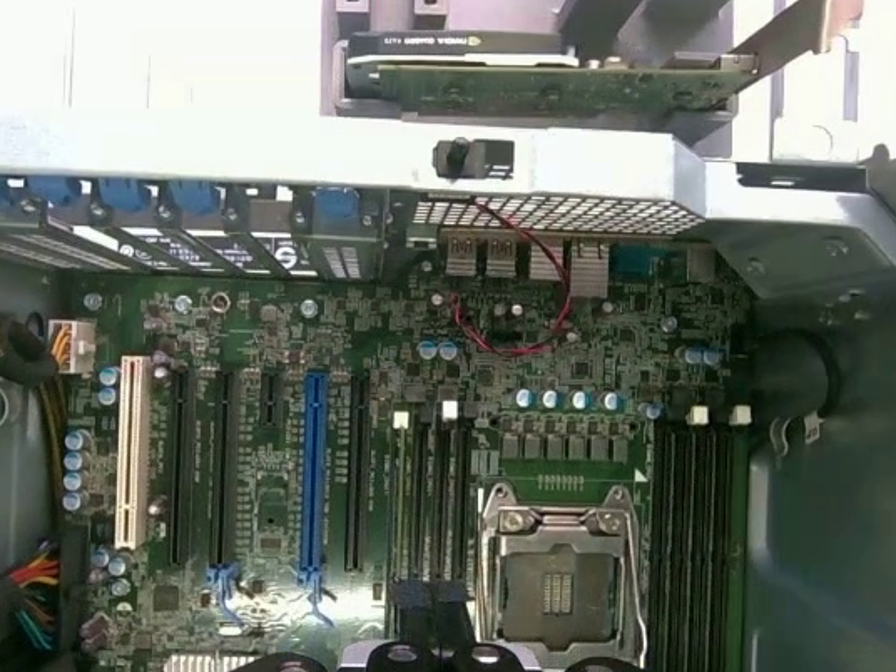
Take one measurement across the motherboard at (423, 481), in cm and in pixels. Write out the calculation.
Physical size ~ 31.8 cm
Endpoints: (65, 496), (743, 469)
Size in pixels = sqrt((743 - 65)**2 + (496 - 469)**2) = 679 px
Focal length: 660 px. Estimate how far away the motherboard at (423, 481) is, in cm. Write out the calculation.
Depth = focal length * physical size / size in pixels = 660 * 31.8 / 679 = 30.9 cm
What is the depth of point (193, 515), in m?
0.31
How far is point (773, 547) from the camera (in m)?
0.30
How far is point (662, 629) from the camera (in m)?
0.31
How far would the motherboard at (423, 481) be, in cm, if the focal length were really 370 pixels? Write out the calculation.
Depth = focal length * physical size / size in pixels = 370 * 31.8 / 679 = 17.3 cm
